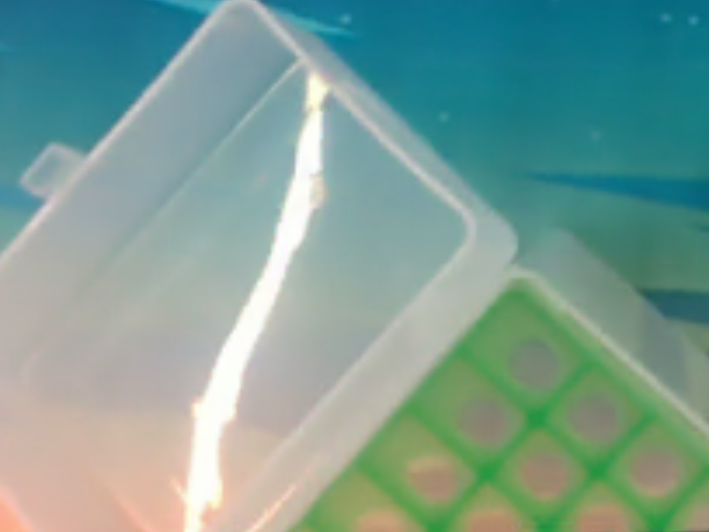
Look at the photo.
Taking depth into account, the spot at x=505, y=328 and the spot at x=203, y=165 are seventeen centimetres apart.
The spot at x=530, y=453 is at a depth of thirty-five centimetres.
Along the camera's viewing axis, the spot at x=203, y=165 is forty-nine centimetres out.
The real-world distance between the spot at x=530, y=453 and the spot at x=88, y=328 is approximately twenty centimetres.
